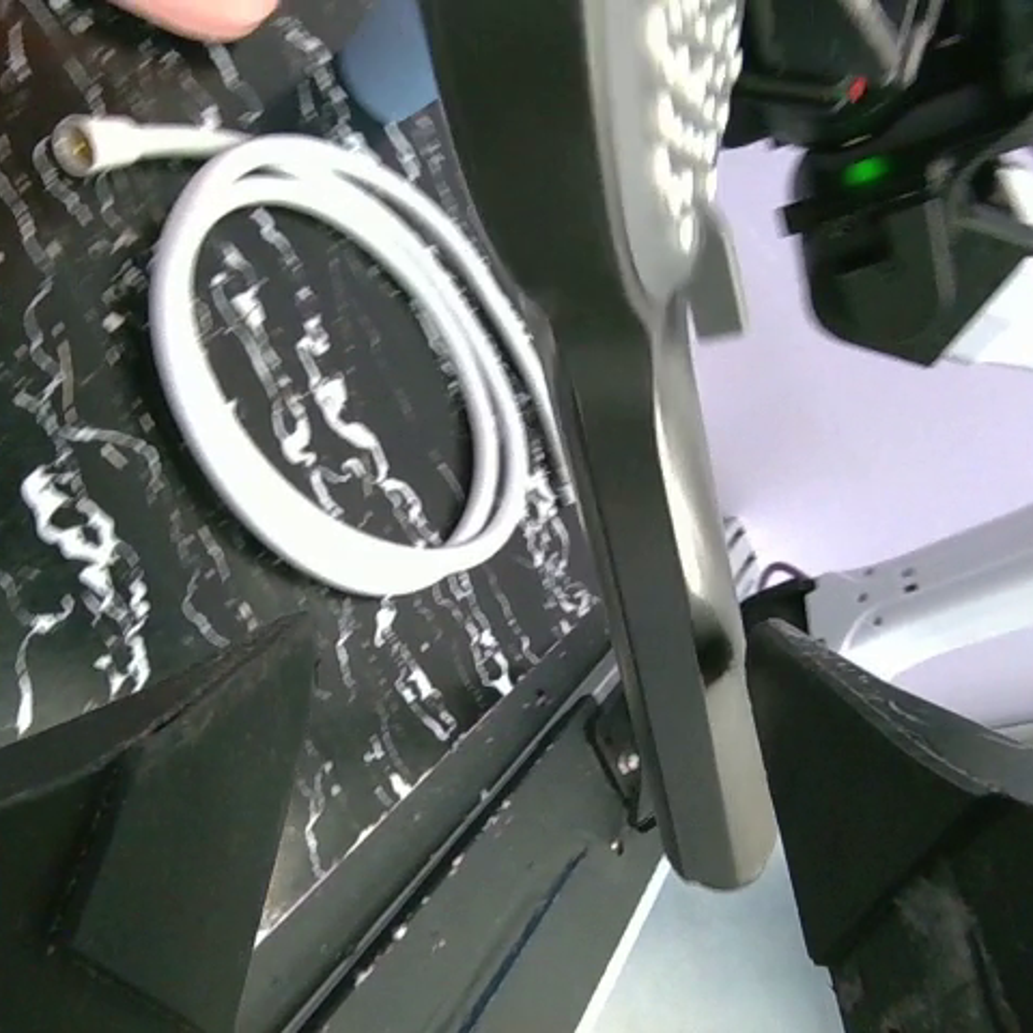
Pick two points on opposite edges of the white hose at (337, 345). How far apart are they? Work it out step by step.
Physical size ≈ 25.3 cm
Opposite edges: (242, 136), (444, 578)
Size in pixels = √((444 − 242)² + (578 − 136)²) = 486 px
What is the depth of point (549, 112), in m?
0.086
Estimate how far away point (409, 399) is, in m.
0.517
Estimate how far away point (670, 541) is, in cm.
14.3
